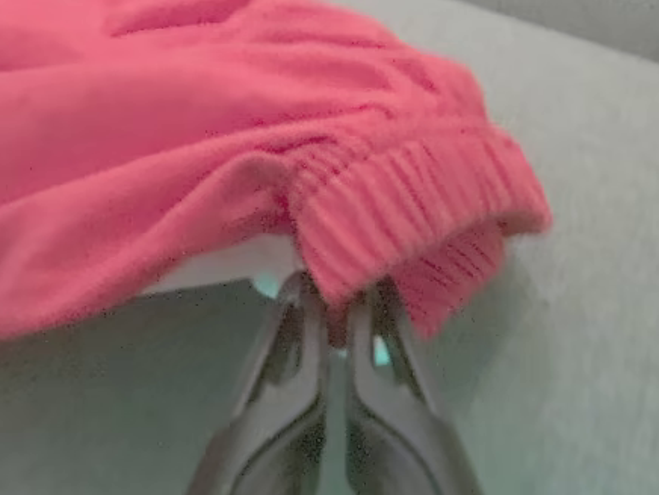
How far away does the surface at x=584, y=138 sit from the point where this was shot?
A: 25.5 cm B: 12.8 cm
A: 25.5 cm
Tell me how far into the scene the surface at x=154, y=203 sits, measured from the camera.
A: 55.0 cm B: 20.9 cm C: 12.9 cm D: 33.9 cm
C: 12.9 cm
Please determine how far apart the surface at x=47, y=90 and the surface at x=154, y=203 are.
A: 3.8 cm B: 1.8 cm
A: 3.8 cm
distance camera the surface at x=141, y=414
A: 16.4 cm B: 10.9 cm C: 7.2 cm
A: 16.4 cm
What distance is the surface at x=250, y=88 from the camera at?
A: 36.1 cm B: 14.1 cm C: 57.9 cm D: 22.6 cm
B: 14.1 cm
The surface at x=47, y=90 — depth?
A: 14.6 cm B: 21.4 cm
A: 14.6 cm
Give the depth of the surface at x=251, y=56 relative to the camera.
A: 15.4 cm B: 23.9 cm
A: 15.4 cm
